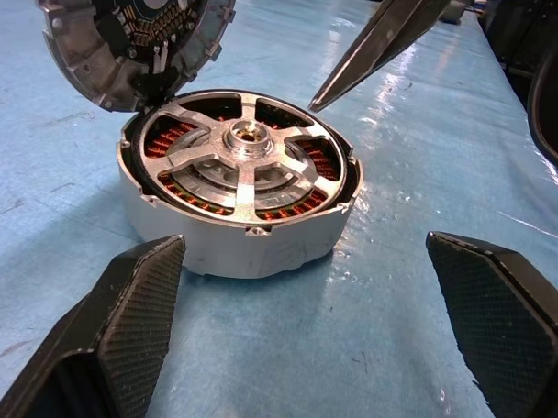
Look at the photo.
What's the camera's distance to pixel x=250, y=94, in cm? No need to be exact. That's 16cm.
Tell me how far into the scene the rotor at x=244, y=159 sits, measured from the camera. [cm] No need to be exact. 13cm or so.
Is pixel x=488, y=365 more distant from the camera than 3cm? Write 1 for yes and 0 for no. 1
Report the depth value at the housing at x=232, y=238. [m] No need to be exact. It's roughly 0.11m from the lens.
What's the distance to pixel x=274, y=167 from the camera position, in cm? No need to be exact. That's 13cm.
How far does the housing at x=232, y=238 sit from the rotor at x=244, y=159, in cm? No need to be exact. Around 3cm, point to point.
